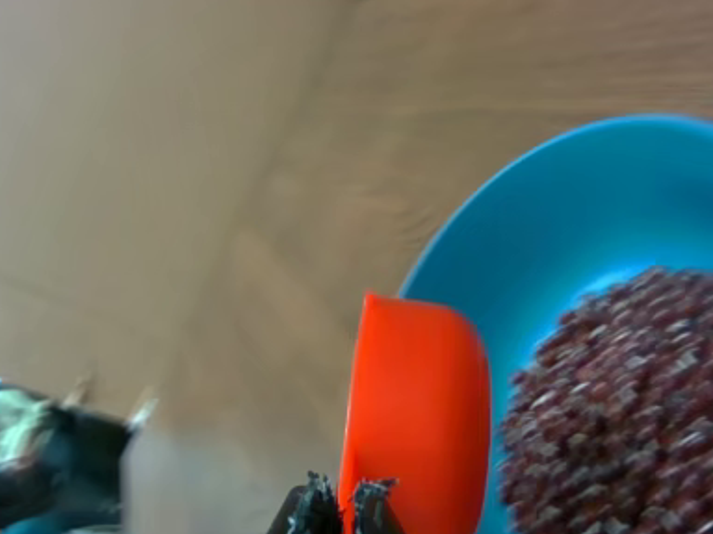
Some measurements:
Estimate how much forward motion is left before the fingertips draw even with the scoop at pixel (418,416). 0.025 m.
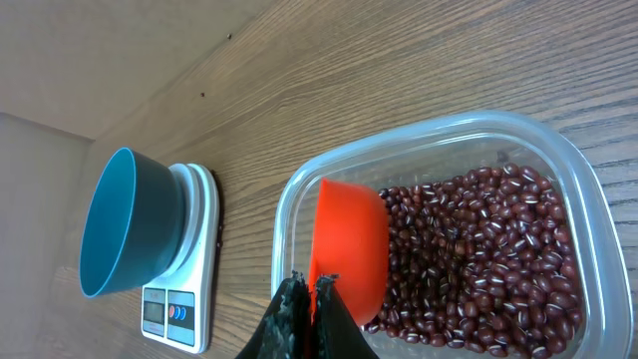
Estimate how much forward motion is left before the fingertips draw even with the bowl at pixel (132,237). 0.181 m.
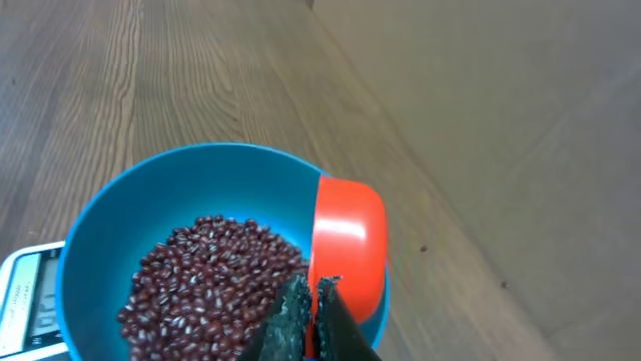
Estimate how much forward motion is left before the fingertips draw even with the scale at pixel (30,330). 0.064 m.
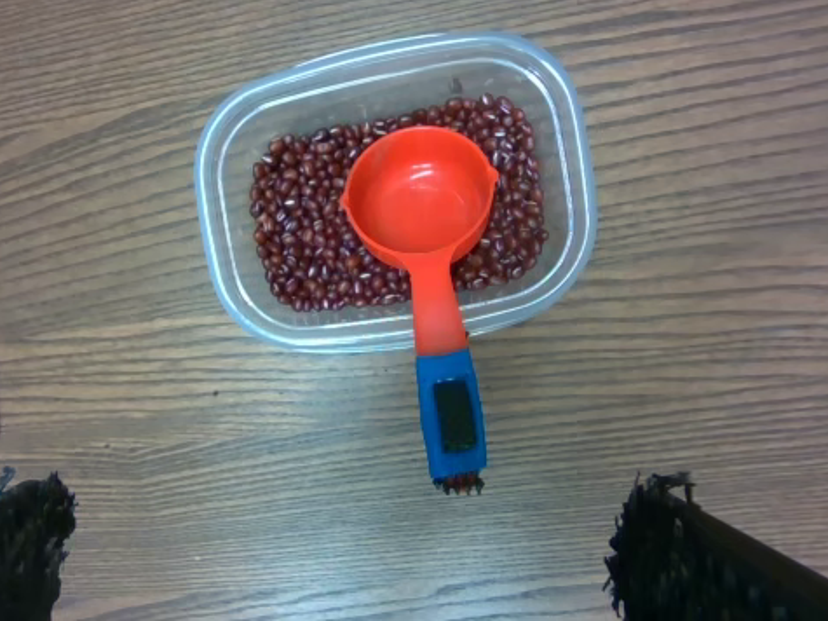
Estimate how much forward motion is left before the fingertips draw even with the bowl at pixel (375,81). 0.177 m.
